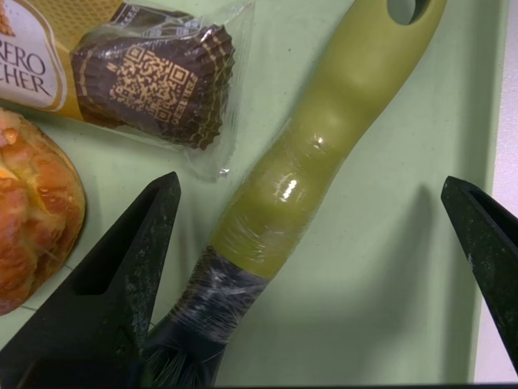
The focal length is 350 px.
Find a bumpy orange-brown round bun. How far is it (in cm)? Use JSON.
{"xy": [10, 216], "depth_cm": 10.1}
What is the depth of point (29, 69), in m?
0.096
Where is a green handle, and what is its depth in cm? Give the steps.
Position in the image: (375, 49)
Edges: (239, 266), (392, 20)
Apparent span = sqrt((392 - 239)^2 + (266 - 20)^2) = 290 px
True span: about 8.8 cm
Depth = focal length * true span / apparent span = 350 * 8.8 / 290 = 10.6 cm
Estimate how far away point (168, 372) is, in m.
0.111
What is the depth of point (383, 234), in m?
0.140
